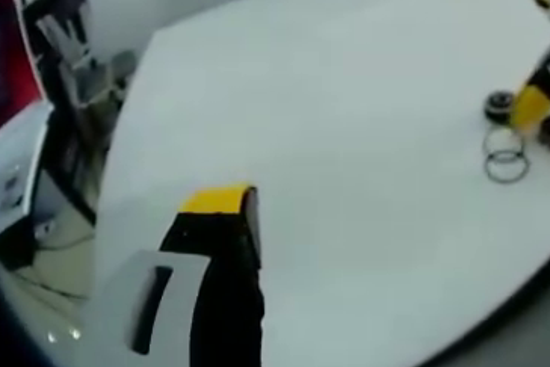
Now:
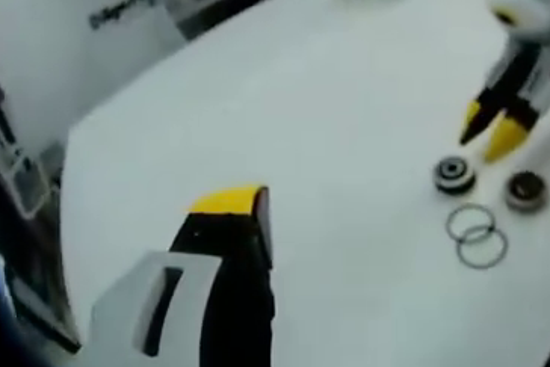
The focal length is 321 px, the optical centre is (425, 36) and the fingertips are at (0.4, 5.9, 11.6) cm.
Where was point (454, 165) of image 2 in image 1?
[504, 97]
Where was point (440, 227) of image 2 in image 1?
[477, 146]
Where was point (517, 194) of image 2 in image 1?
[548, 130]
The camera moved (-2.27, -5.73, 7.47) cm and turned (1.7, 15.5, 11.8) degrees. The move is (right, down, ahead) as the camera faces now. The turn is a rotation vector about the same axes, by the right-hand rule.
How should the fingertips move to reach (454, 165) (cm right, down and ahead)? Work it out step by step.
Same point in image 1: (504, 97)
Lens distortion: too large to triangulate
Estimated depth ≈ 30.7 cm
Right of the camera ≈ 2.9 cm
Down from the camera ≈ 13.1 cm
Offset = (right, down, depth) − fingertips = (2.9, 13.1, 30.7) − (0.4, 5.9, 11.6) = (2.5, 7.2, 19.1) cm
If I closed now, would that point be between the fingertips? no
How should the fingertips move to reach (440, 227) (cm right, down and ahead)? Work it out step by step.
Same point in image 1: (477, 146)
Lens distortion: too large to triangulate
Estimated depth ≈ 26.4 cm
Right of the camera ≈ 1.4 cm
Down from the camera ≈ 18.0 cm
Offset = (right, down, depth) − fingertips = (1.4, 18.0, 26.4) − (0.4, 5.9, 11.6) = (1.0, 12.1, 14.8) cm
If I closed now, would that point be between the fingertips? no
